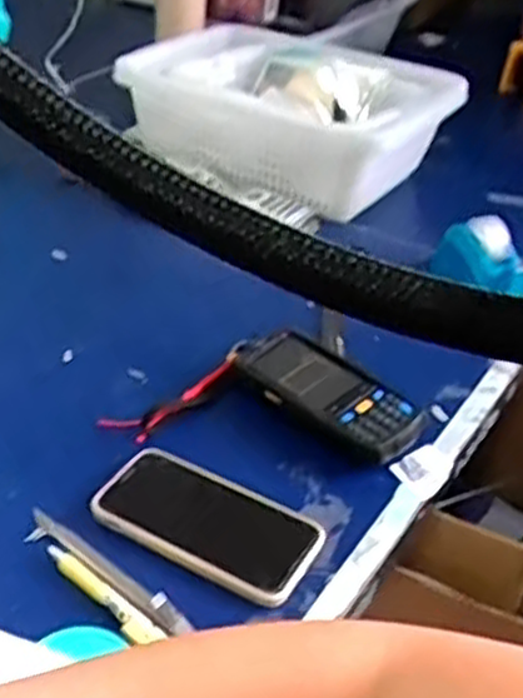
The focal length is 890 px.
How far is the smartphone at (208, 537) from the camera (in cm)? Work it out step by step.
Opposite edges: (109, 478), (304, 576)
Real size across the line of sight ≈ 15.0 cm
Size in the image = √((304 - 109)² + (576 - 478)²) = 218 px
Depth = focal length · real size / size in the image = 890 · 15.0 / 218 = 61.2 cm
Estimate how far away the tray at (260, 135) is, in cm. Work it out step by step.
Opposite edges: (113, 78), (429, 149)
Real size across the line of sight ≈ 39.2 cm
Size in the image = √((429 - 113)² + (149 - 78)²) = 324 px
Depth = focal length · real size / size in the image = 890 · 39.2 / 324 = 107.7 cm
